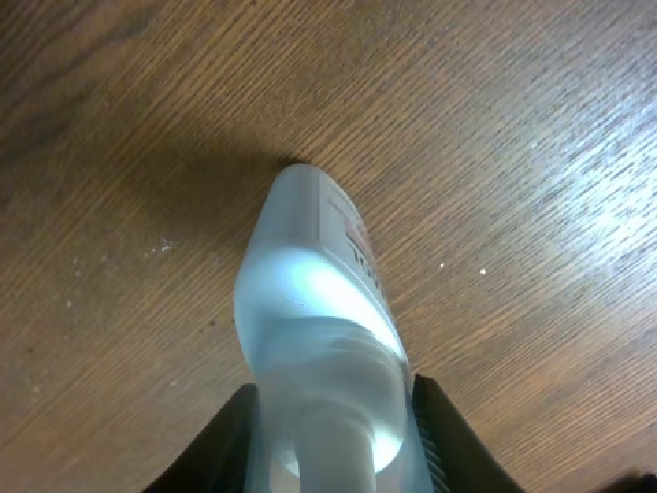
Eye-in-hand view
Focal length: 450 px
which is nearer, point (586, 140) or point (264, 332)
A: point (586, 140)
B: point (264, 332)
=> B
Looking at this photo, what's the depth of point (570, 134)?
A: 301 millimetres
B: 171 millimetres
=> B
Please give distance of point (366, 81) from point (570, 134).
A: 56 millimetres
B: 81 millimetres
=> B
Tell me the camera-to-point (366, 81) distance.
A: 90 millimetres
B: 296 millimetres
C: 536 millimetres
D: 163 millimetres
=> D
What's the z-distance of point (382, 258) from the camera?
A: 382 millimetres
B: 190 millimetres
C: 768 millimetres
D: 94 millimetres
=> B
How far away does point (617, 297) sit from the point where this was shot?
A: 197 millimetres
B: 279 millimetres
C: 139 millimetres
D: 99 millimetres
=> A
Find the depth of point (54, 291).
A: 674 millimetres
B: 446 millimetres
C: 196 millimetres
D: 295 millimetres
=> C
